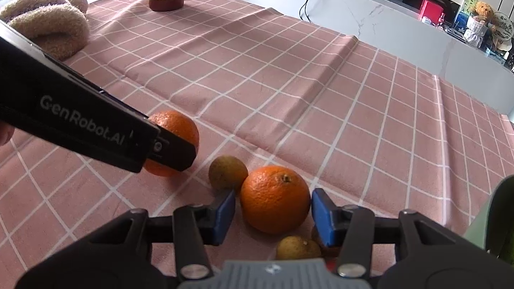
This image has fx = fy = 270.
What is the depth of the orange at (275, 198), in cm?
14.9
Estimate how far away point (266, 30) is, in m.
0.41
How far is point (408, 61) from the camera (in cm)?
143.6
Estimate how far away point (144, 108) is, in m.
0.23
